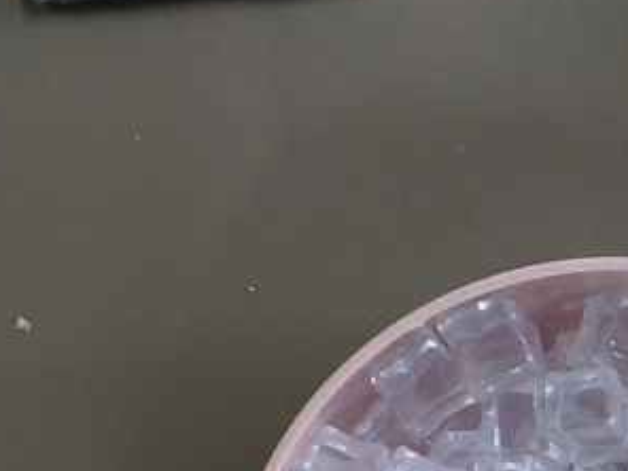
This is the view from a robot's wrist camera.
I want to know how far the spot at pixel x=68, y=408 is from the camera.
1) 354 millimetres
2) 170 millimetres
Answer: 1) 354 millimetres
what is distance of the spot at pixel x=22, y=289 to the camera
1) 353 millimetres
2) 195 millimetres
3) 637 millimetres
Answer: 1) 353 millimetres
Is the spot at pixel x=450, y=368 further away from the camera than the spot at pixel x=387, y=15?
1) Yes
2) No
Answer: 2) No
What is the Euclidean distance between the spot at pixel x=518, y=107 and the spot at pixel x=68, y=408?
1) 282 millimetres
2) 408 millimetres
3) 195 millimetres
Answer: 3) 195 millimetres
